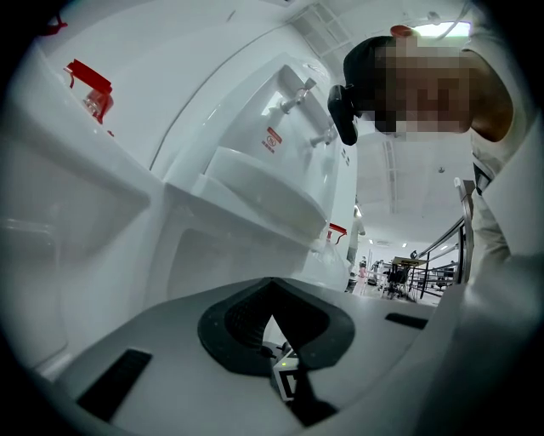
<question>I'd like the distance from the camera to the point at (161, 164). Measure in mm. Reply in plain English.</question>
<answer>The camera sees the point at (161, 164) at a depth of 261 mm.</answer>
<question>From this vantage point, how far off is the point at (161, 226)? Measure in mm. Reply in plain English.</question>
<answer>The point at (161, 226) appears at a camera distance of 117 mm.</answer>
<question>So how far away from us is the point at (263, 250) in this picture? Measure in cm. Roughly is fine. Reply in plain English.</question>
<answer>The distance between the lens and the point at (263, 250) is 22 cm.</answer>
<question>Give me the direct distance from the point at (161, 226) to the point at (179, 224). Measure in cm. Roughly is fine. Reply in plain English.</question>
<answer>A straight line from the point at (161, 226) to the point at (179, 224) would be 2 cm long.</answer>
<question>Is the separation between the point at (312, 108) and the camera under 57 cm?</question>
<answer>Yes</answer>
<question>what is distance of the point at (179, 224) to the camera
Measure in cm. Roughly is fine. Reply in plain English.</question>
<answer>Relative to the camera, the point at (179, 224) sits at a depth of 13 cm.</answer>
